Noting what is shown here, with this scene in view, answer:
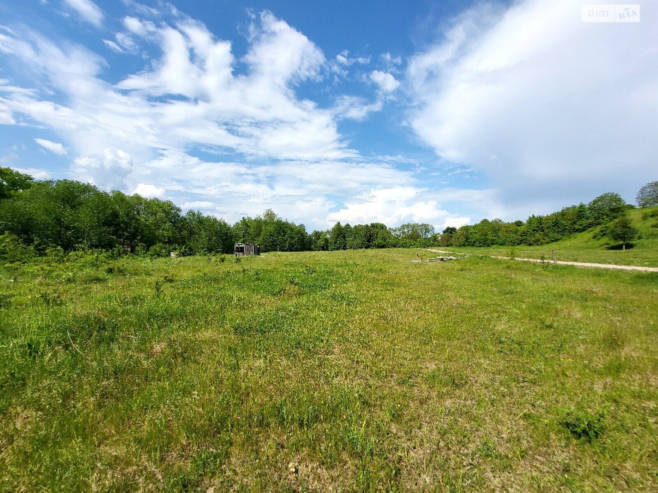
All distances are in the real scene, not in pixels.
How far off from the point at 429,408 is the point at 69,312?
11.1 m

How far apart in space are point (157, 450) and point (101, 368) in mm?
3196

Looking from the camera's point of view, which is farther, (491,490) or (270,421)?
(270,421)

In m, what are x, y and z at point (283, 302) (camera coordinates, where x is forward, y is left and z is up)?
(11.63, 2.14, -2.64)

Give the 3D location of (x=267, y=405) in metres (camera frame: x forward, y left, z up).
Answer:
(5.05, 1.25, -3.22)

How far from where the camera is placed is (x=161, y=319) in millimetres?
8797

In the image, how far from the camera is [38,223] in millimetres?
30250

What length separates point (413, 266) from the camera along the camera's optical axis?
92.0ft

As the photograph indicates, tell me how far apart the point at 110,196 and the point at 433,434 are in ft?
259

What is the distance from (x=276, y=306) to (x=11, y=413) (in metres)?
7.40

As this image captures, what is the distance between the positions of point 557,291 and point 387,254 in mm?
31297

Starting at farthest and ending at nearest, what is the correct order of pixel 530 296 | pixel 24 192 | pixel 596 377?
1. pixel 24 192
2. pixel 530 296
3. pixel 596 377

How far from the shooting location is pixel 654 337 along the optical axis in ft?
28.1

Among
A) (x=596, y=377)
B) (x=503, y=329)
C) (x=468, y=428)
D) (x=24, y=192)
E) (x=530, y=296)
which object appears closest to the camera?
(x=468, y=428)

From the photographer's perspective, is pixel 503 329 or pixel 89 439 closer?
pixel 89 439

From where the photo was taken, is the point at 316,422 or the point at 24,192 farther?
the point at 24,192

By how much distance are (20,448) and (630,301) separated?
2204 centimetres

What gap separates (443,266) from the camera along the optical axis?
92.4 ft

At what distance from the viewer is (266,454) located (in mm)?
4055

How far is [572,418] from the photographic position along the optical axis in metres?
4.74

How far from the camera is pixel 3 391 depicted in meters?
4.95

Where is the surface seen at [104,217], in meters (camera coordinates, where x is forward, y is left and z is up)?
(36.59, 32.93, 4.32)

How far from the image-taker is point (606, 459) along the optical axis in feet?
13.3
